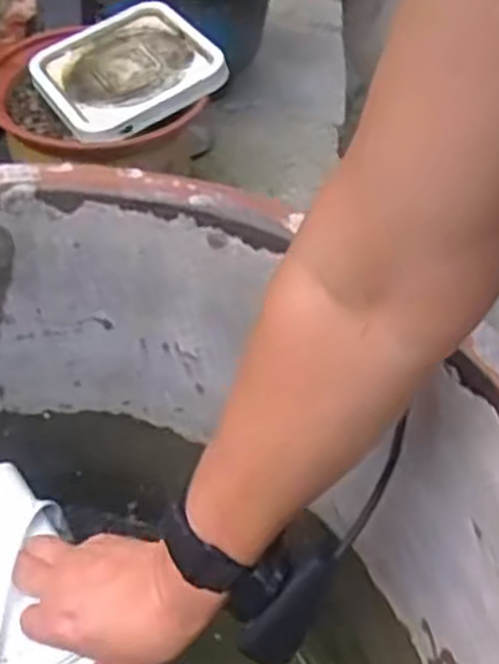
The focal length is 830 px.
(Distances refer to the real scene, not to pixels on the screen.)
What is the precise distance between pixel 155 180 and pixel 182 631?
30.4 centimetres

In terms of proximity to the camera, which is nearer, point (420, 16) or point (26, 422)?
point (420, 16)

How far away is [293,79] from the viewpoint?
1.37m

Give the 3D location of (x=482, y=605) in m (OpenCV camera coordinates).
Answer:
(0.146, 0.171, 0.541)

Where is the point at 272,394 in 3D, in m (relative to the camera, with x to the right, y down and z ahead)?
(0.011, 0.029, 0.401)

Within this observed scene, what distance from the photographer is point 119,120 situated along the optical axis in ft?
3.11

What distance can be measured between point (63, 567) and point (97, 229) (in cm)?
23.9

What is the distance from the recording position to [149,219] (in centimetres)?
60.1

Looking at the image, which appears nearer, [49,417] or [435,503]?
[435,503]

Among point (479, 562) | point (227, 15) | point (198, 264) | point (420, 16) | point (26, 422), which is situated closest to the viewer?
point (420, 16)

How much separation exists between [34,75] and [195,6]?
0.26 meters

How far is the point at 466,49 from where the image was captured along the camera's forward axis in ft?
0.81

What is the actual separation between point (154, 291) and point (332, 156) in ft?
2.34

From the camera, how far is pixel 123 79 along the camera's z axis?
1.00 m

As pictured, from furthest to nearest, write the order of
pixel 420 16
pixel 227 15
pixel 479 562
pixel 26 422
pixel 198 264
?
pixel 227 15, pixel 26 422, pixel 198 264, pixel 479 562, pixel 420 16

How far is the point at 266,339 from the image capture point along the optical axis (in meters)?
0.39

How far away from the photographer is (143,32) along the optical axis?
105.1cm

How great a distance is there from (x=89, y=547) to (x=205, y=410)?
207 millimetres

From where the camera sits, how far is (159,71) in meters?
0.99

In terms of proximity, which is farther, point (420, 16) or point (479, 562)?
point (479, 562)

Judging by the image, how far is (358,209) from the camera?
1.056ft

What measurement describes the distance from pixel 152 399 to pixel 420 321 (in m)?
0.42

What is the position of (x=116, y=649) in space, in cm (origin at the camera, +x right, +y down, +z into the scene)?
(-7.8, 18.4, 49.6)
